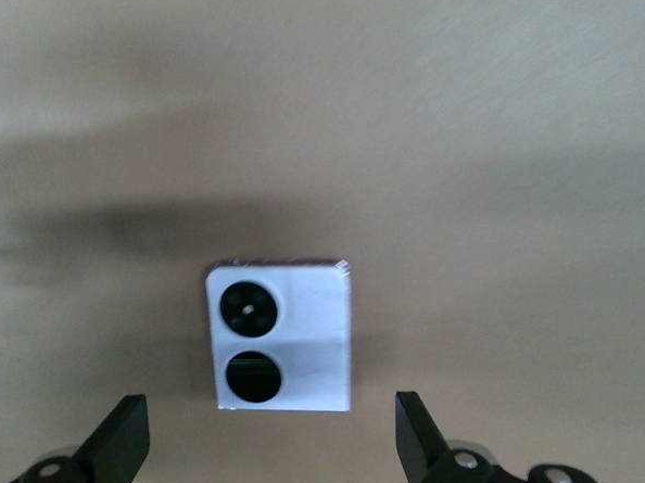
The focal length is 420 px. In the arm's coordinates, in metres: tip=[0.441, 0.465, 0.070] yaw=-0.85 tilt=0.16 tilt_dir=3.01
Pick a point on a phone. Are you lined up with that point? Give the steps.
Phone: at (279, 313)
Going straight down, the gripper lands at: (291, 338)
Error right in the picture ≈ -0.006 m
Error up in the picture ≈ 0.013 m
Picture right, in the arm's axes = (cos(yaw), sin(yaw)) = (cos(-0.85), sin(-0.85)) = (0.660, -0.751)
Picture up, in the arm's axes = (-sin(yaw), cos(yaw)) = (0.751, 0.660)
Move = error right × picture right + error up × picture up = -0.006 × (0.660, -0.751) + 0.013 × (0.751, 0.660) = (0.006, 0.013) m
Target = tip + move = (0.441, 0.465) + (0.006, 0.013) = (0.447, 0.478) m
Length of the move = √(0.006² + 0.013²) = 0.014 m
Lined up (within 0.02 m)? 0.014 < 0.02, so yes
